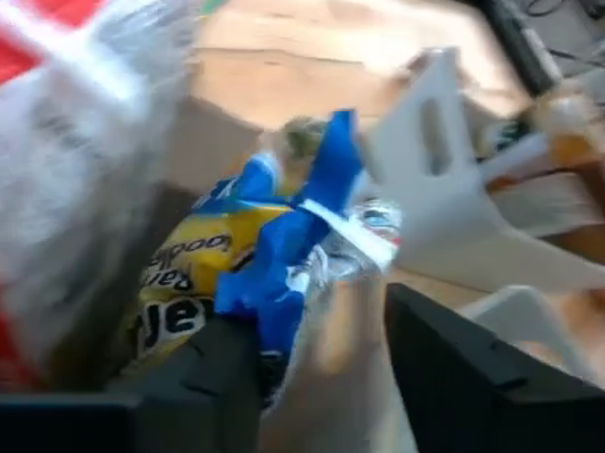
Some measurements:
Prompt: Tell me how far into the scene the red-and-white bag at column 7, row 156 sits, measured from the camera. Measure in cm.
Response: 6.6 centimetres

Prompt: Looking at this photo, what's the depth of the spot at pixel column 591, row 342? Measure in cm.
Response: 41.2 centimetres

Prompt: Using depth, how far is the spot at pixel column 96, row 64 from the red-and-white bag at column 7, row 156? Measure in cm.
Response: 2.5 centimetres

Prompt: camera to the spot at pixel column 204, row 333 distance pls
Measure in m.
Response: 0.076 metres

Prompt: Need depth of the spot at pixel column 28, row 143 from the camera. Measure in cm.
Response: 6.9 centimetres

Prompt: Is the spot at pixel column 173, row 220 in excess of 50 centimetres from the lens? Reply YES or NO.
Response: NO

